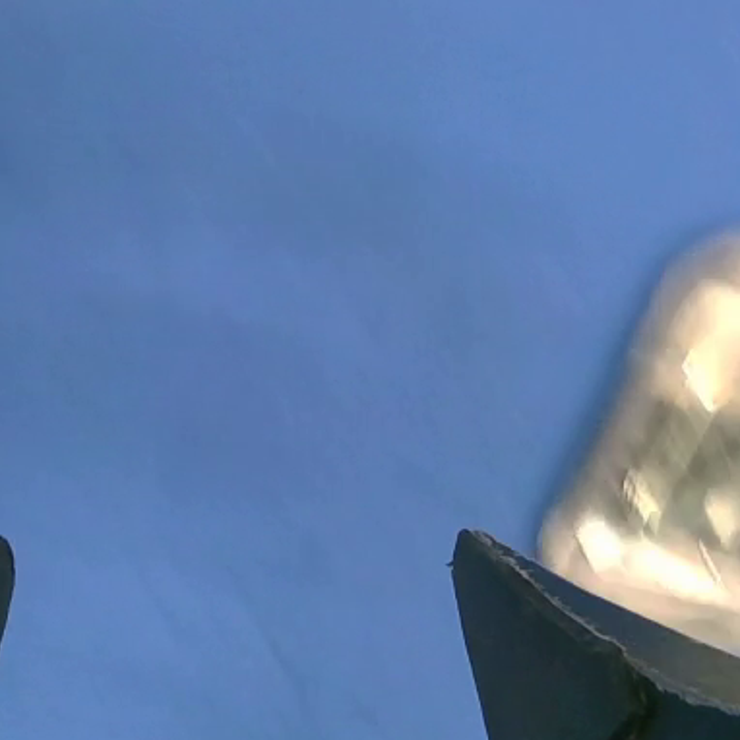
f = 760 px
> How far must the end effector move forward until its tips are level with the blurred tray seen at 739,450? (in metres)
~0.110 m.
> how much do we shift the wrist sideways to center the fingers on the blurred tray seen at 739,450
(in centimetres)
19.7 cm to the right.
